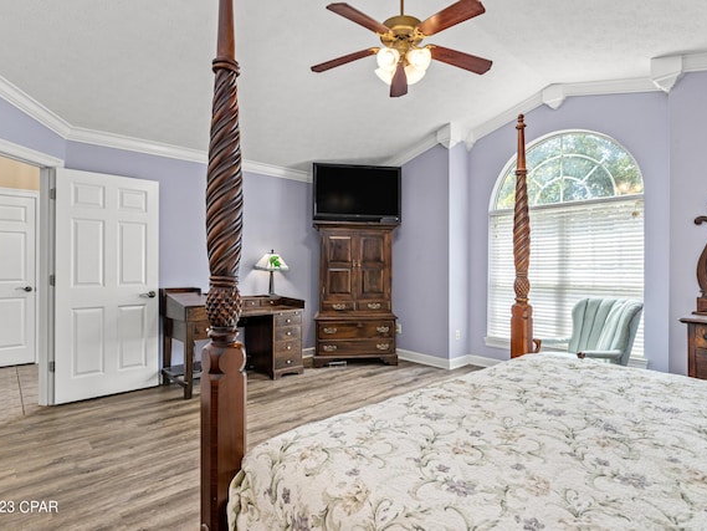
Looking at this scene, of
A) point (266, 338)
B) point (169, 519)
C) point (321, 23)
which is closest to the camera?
point (169, 519)

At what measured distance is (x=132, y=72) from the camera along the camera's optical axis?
318 centimetres

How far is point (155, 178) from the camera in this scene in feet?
14.2

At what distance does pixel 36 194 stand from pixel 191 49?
140 inches

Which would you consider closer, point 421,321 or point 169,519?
point 169,519

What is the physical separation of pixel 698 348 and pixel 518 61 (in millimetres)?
2622

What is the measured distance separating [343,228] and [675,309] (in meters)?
3.23

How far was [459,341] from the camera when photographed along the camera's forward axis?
5012 millimetres

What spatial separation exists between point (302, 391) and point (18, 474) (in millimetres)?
2087

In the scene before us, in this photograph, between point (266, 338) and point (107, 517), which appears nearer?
point (107, 517)

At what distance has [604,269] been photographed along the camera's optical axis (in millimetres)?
4086

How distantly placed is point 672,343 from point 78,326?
15.6 feet

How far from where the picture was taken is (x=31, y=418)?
3362mm

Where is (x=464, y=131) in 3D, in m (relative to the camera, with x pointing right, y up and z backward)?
(1.26, 1.53, -4.98)

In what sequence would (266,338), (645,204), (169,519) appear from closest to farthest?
1. (169,519)
2. (645,204)
3. (266,338)

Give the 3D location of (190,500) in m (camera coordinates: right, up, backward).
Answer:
(-0.81, -1.17, -2.22)

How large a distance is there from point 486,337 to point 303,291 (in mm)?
2236

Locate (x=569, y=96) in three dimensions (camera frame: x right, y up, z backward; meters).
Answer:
(2.12, 1.65, -4.26)

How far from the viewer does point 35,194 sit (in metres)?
5.31

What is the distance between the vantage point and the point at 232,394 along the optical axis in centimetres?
137

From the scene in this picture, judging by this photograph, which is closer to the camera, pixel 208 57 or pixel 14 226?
pixel 208 57

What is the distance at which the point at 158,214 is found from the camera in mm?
4194

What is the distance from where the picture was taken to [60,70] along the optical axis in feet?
9.92
